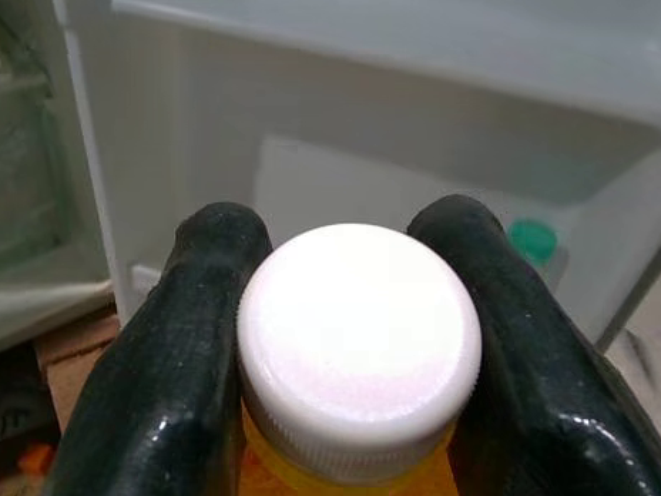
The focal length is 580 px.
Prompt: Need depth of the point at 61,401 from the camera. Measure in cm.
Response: 59.6

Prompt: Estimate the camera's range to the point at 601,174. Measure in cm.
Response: 32.8

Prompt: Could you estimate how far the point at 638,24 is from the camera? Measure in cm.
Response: 27.9

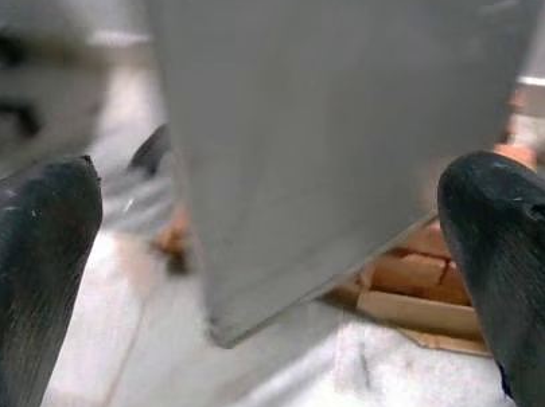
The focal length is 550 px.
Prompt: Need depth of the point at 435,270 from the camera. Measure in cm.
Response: 83.8

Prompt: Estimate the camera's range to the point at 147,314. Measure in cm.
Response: 90.7

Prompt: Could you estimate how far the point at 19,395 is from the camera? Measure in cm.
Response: 7.1

